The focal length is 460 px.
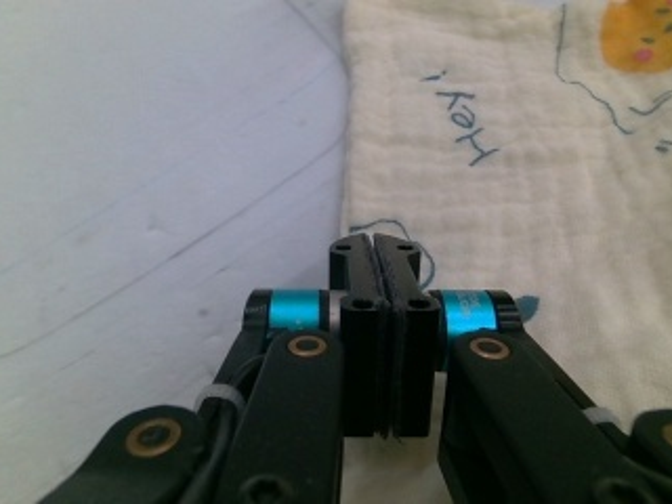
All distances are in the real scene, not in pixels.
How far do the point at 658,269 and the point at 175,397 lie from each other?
0.126m

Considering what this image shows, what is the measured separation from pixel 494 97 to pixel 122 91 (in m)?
0.119

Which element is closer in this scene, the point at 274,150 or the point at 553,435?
the point at 553,435

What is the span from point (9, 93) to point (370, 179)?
4.93 inches

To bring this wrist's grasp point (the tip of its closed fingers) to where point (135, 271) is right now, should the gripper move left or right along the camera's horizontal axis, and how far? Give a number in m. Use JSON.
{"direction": "left", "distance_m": 0.062}

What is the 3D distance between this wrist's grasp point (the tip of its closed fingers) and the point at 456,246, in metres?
0.028

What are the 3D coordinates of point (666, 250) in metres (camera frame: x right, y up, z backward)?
(0.086, 0.000, -0.119)

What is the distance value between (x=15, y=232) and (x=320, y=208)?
0.089m

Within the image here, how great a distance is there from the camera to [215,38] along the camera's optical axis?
6.08 inches

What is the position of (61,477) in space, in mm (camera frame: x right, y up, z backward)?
(-64, -53, -104)

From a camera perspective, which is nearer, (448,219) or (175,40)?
(448,219)

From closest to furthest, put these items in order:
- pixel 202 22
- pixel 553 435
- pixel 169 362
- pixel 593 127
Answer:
pixel 553 435 → pixel 169 362 → pixel 593 127 → pixel 202 22

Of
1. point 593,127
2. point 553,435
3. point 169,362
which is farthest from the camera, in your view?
point 593,127

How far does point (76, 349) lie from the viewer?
0.378 feet

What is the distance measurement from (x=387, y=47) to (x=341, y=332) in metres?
0.110

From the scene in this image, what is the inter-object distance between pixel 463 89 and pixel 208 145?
0.080 meters

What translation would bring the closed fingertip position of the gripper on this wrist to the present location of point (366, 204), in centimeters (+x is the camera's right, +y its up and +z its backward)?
(0.1, 2.1, -1.4)

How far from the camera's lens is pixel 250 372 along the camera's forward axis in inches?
2.79

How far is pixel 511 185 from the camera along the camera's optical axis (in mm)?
129

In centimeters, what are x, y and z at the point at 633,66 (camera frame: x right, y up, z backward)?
(9.3, 5.8, -14.3)

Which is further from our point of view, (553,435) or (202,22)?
(202,22)

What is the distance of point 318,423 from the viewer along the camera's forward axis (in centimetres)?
5.6

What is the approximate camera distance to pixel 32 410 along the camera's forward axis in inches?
4.32

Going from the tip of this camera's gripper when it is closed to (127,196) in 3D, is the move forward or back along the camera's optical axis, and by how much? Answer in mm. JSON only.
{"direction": "forward", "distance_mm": 18}

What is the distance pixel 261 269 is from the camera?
0.122m

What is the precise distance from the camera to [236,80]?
0.147m

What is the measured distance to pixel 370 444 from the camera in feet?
0.287
